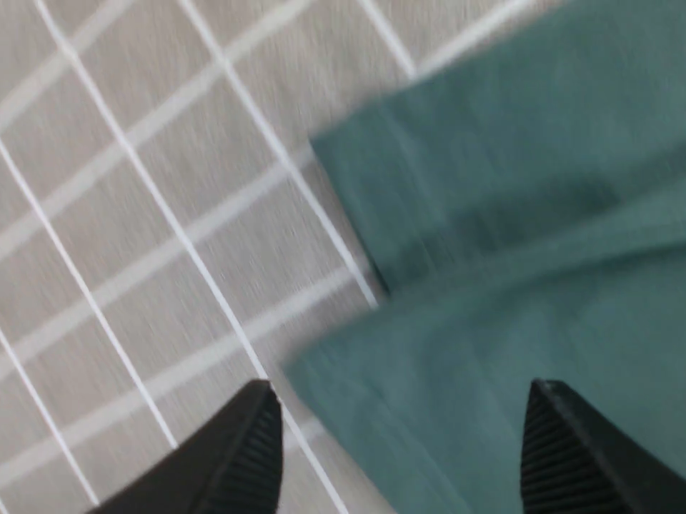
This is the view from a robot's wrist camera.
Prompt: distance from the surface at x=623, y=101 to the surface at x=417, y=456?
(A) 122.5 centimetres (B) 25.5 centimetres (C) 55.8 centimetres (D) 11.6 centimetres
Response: D

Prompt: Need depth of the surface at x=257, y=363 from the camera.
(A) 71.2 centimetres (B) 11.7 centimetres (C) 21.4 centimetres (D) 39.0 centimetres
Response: C

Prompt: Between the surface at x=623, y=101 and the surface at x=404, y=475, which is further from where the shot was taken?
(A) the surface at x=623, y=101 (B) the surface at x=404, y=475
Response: B

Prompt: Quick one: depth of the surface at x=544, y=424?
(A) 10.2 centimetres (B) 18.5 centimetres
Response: A

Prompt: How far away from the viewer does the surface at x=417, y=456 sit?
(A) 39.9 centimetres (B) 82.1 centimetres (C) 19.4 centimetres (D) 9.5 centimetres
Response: C

